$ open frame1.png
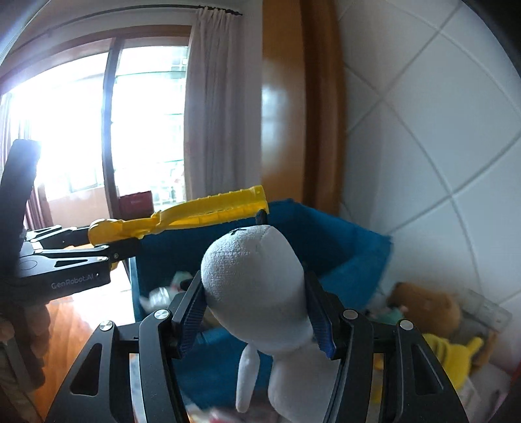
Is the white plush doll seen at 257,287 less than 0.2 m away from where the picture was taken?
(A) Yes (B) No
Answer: (A) Yes
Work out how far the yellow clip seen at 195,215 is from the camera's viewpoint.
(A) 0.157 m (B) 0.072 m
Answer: (A) 0.157 m
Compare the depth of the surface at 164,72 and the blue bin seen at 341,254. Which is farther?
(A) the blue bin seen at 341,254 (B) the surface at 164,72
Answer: (B) the surface at 164,72
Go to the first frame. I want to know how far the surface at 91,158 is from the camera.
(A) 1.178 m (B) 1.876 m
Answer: (A) 1.178 m
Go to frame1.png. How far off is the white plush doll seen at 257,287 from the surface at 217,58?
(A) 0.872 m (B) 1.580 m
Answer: (B) 1.580 m
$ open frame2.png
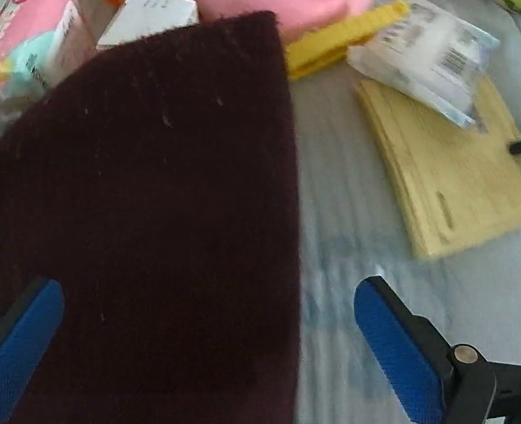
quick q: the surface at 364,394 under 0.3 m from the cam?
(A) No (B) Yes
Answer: (B) Yes
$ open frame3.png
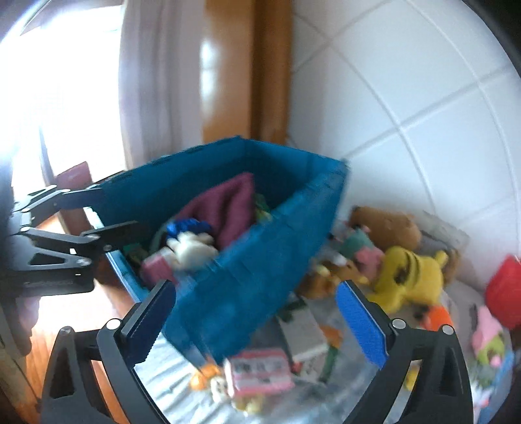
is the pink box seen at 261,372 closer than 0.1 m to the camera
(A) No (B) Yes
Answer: (A) No
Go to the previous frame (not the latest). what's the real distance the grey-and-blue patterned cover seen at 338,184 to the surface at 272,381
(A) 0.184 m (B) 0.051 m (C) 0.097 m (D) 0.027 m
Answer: (C) 0.097 m
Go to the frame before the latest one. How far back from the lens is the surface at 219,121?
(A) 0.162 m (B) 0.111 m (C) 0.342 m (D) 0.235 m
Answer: (B) 0.111 m
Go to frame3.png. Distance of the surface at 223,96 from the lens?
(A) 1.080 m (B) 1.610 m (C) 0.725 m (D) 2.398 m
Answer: (C) 0.725 m
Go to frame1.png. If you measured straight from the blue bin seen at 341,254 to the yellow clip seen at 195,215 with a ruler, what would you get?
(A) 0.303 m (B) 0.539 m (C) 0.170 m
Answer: (B) 0.539 m
